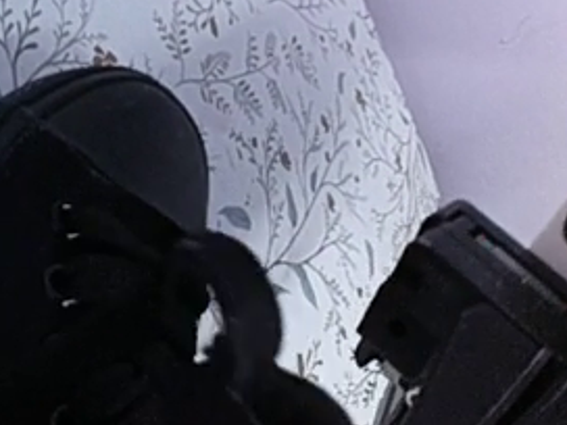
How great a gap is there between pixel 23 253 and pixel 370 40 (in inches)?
20.22

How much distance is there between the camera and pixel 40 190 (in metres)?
0.157

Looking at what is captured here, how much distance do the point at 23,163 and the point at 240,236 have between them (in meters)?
0.163

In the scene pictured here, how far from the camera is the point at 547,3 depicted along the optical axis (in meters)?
0.639

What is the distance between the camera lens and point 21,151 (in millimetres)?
156

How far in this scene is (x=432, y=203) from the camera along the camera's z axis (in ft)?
2.178

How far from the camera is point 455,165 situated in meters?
0.729

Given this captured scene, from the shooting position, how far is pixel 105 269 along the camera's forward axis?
15.7cm

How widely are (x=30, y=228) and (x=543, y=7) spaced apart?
0.612m

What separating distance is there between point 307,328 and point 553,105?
450 millimetres

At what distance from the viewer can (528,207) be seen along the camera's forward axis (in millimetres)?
734

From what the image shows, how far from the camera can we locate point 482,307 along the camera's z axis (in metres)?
0.163

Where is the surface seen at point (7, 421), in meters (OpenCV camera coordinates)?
(-0.054, 0.044, 0.134)

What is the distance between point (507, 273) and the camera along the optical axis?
0.577 ft

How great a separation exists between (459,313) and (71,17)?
167 millimetres

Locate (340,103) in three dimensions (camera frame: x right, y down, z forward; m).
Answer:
(0.040, -0.075, 0.488)

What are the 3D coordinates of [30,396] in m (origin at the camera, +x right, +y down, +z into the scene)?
(-0.051, 0.039, 0.138)

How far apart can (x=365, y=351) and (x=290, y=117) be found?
211mm
